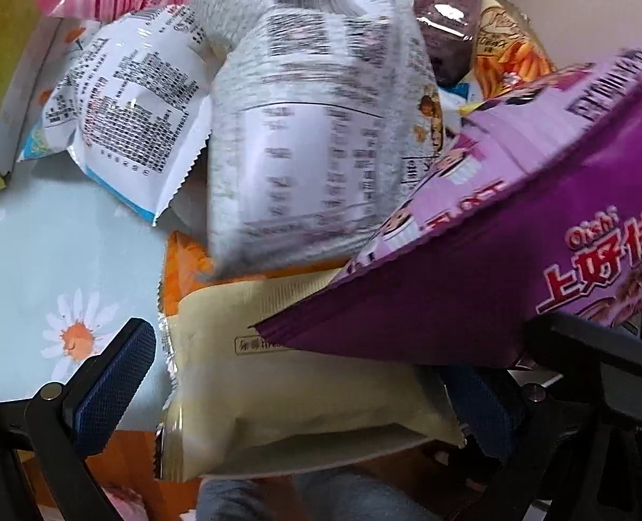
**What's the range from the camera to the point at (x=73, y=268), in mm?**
I'd say 129 mm.

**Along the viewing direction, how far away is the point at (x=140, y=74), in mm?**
Depth: 108 mm.

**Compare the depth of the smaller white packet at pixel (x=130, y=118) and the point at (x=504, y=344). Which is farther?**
Farther: the smaller white packet at pixel (x=130, y=118)

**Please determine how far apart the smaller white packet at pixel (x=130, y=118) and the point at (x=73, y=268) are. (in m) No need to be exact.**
Around 0.08 m.

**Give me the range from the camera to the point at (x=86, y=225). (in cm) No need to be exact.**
Around 13 cm.

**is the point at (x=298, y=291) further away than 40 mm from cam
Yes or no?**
Yes.

